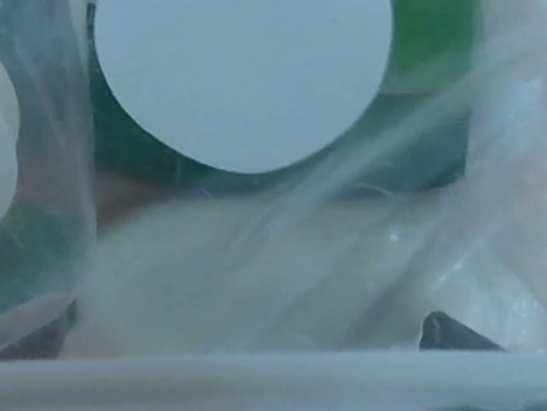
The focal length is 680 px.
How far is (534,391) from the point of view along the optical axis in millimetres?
100

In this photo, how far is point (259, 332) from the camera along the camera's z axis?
193 mm

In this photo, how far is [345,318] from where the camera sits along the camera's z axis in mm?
204

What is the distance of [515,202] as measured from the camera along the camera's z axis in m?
0.224

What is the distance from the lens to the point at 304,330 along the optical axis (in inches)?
7.85

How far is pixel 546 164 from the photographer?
226mm
